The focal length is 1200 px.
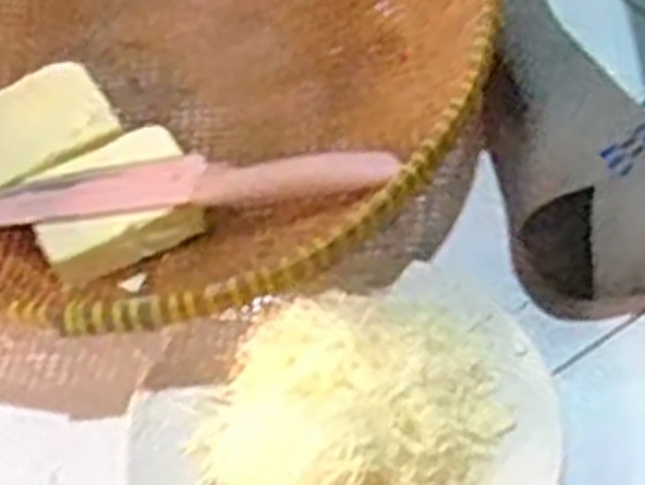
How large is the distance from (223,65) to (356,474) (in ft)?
1.144

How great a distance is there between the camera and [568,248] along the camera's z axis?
0.655 m

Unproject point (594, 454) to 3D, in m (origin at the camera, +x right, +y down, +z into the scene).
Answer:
(0.138, 0.108, 0.611)

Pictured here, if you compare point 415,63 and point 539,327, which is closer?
point 539,327

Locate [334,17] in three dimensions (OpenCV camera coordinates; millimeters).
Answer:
(8, -150, 799)

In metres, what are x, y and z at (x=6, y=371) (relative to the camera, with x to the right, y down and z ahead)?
(-0.179, 0.073, 0.688)

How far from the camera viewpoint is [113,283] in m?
0.698

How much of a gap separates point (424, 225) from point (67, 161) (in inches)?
8.66

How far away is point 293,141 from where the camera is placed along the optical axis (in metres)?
0.766

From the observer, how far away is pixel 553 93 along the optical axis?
68.0cm

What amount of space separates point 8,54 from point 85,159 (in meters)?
0.145

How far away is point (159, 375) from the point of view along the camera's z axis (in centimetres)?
66.3

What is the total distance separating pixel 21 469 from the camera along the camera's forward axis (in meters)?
0.648

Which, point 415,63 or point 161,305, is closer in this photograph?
point 161,305

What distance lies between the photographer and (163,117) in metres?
0.798

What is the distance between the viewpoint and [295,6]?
2.672 ft

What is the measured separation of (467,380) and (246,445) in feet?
0.387

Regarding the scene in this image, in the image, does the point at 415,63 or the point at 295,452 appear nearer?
the point at 295,452

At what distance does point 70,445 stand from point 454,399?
8.16 inches

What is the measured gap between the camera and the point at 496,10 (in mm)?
669

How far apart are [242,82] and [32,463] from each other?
0.952 feet
